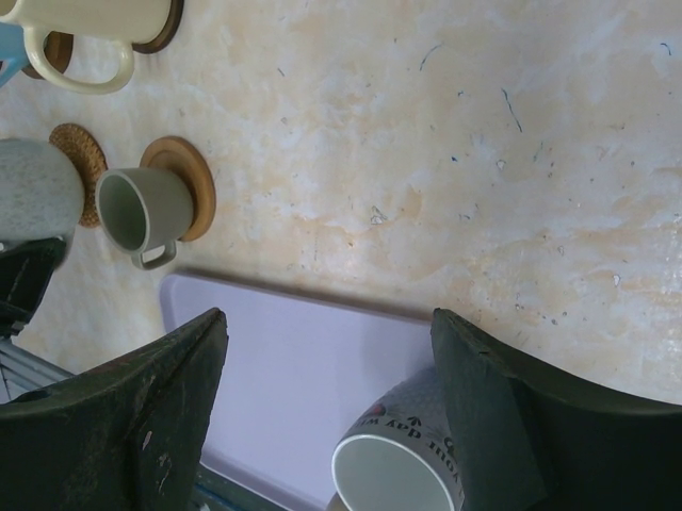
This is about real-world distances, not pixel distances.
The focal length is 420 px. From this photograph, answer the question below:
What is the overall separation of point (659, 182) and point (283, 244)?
0.232 meters

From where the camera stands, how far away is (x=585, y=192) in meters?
0.210

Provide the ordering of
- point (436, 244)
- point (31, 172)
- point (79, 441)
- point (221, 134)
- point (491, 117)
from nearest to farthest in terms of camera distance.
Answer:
1. point (79, 441)
2. point (491, 117)
3. point (436, 244)
4. point (221, 134)
5. point (31, 172)

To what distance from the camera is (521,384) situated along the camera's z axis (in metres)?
0.081

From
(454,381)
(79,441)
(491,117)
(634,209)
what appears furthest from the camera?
(491,117)

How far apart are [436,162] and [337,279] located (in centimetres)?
11.0

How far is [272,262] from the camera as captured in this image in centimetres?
33.1

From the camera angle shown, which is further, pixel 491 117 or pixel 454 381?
pixel 491 117

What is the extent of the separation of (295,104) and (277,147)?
3.3 cm

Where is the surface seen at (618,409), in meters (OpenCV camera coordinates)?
(0.041, 0.022, 0.061)

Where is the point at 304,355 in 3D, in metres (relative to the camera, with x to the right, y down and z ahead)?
(-0.030, 0.078, 0.338)

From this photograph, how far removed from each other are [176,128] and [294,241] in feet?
0.469

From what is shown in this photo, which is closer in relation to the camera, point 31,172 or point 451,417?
point 451,417

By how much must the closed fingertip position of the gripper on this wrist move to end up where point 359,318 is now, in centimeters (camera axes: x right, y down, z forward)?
(1.7, 2.3, 15.1)

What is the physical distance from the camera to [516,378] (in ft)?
0.277

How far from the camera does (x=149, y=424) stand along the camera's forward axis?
0.282 ft

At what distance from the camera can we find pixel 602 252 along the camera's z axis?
214 millimetres

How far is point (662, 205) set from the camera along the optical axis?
19.6cm

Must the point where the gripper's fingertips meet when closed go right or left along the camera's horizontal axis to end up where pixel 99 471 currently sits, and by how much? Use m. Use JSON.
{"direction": "left", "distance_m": 0.036}

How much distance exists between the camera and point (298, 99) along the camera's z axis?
0.279m

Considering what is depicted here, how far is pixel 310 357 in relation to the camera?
0.336 m

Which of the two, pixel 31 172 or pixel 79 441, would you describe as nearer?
pixel 79 441

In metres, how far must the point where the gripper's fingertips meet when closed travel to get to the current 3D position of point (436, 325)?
0.037

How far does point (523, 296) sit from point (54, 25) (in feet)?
1.098

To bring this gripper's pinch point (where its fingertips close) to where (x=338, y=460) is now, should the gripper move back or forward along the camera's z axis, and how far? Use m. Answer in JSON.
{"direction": "forward", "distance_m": 0.075}

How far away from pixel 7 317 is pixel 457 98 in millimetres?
391

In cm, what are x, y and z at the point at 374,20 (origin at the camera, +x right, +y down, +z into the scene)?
(1.9, -13.8, 24.0)
